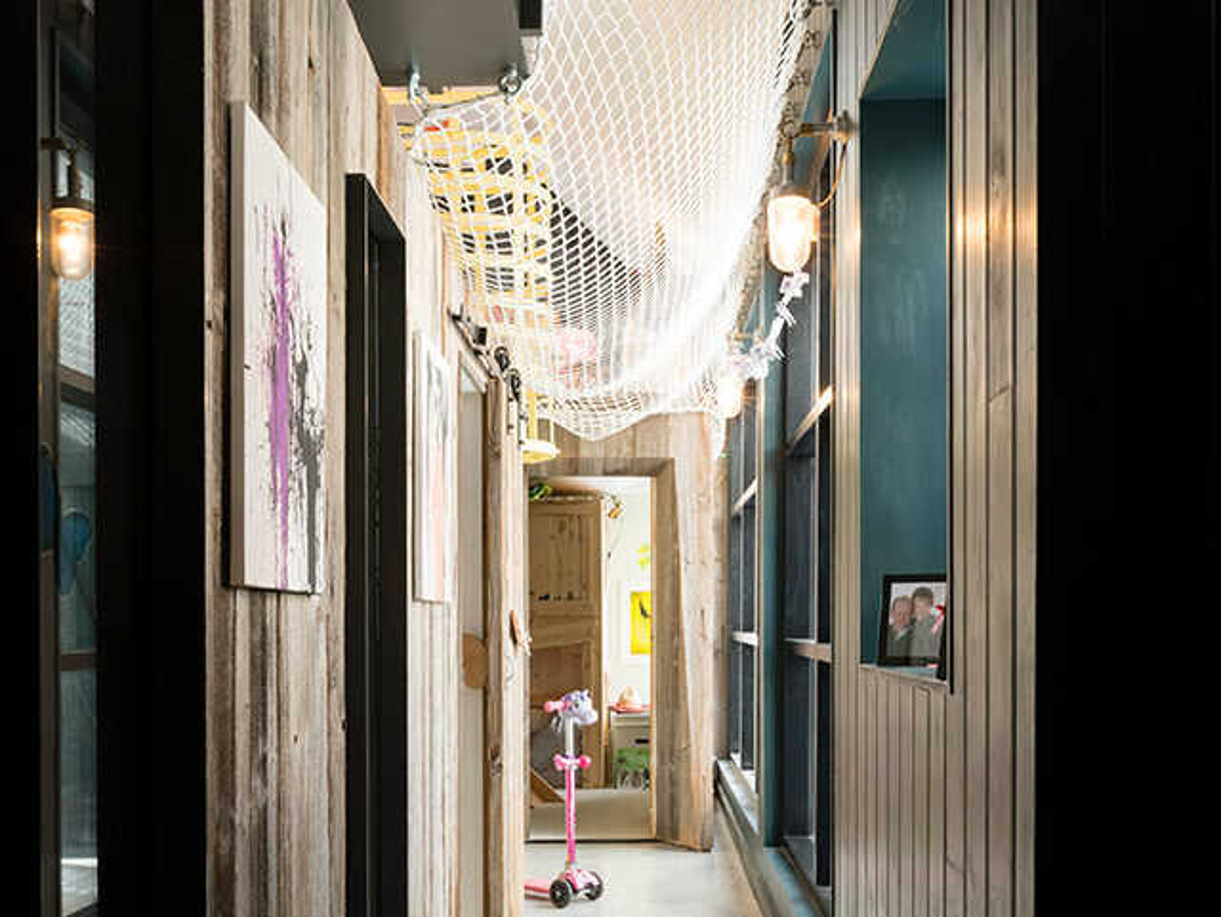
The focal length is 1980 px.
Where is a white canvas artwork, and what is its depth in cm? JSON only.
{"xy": [275, 365], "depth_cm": 362.5}
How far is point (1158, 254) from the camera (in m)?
3.669
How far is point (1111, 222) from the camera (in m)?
3.699
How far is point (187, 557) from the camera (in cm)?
331.0
